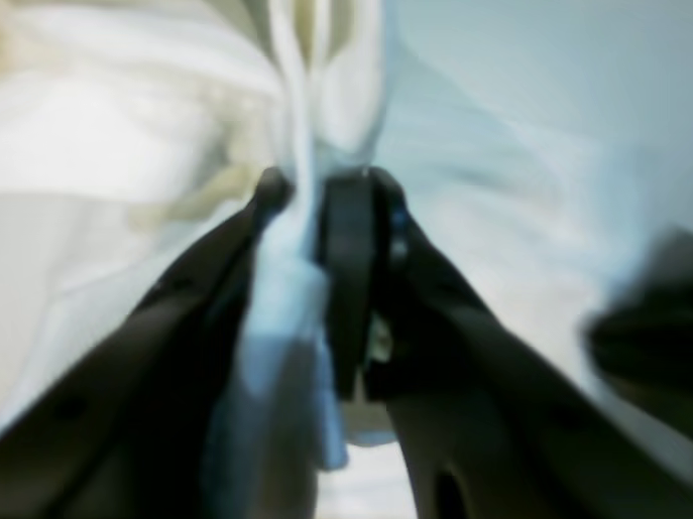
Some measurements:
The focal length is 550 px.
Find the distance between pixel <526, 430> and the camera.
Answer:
6.2 centimetres
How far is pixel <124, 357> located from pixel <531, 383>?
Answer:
5.1 centimetres
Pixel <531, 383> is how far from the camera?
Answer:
6.9 centimetres
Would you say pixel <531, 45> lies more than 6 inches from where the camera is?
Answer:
yep
